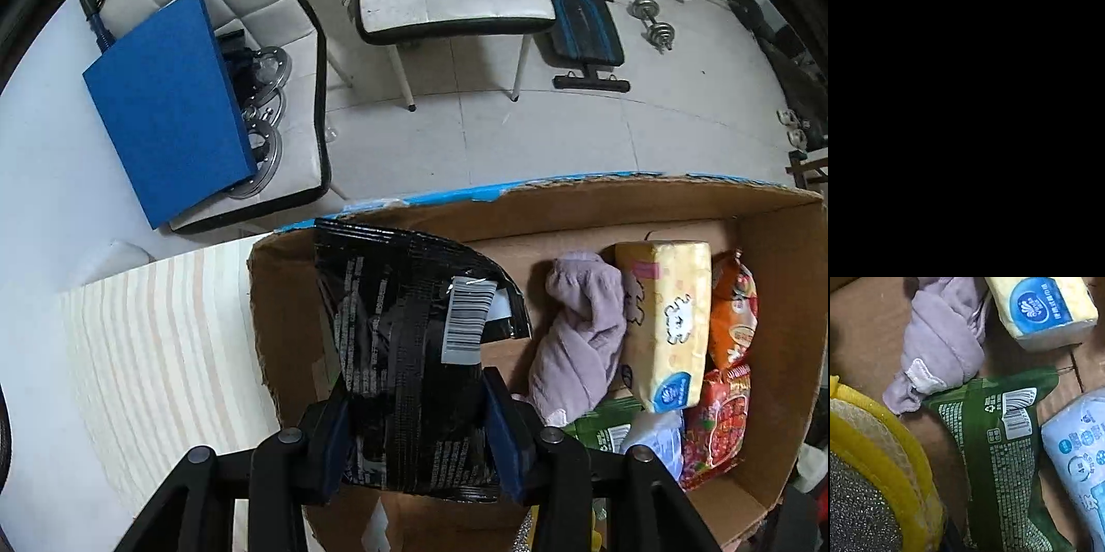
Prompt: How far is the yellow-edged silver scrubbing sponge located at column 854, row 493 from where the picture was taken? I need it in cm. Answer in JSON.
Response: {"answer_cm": 7.5}

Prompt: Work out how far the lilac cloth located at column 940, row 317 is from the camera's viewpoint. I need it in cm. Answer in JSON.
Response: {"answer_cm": 13.9}

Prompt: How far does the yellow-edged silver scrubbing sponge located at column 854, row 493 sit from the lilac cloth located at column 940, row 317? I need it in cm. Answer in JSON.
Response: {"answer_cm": 10.0}

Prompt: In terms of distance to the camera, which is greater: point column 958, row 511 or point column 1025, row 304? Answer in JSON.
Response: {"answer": "point column 958, row 511"}

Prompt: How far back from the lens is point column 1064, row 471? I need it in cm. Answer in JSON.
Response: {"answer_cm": 13.4}

